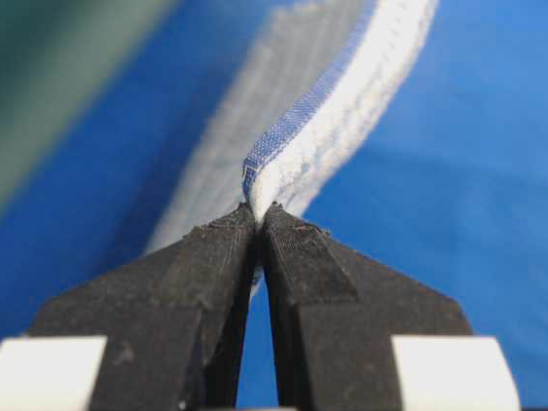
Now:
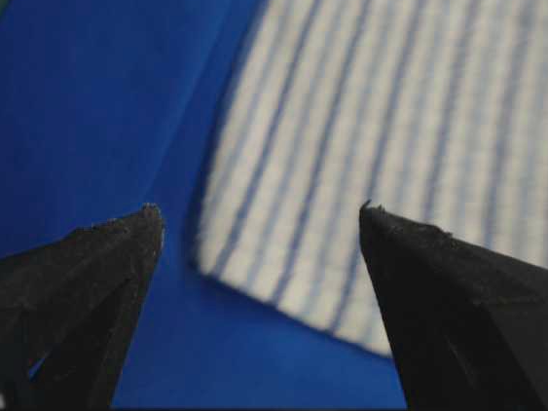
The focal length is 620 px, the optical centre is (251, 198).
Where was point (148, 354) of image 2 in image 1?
out of view
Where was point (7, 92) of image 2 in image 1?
out of view
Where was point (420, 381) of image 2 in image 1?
on the gripper
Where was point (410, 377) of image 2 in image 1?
on the gripper
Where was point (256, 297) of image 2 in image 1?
out of view
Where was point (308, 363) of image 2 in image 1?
out of view
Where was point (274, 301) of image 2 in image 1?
out of view
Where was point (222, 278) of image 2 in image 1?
out of view
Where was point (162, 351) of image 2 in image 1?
out of view
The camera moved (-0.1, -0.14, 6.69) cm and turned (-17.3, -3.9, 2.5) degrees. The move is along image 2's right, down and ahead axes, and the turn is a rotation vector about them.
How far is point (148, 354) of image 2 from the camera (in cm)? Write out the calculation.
In image 1: out of view, so can't triangulate
Depth: about 27.6 cm
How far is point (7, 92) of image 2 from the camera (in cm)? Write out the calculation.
In image 1: out of view, so can't triangulate
Depth: about 33.2 cm
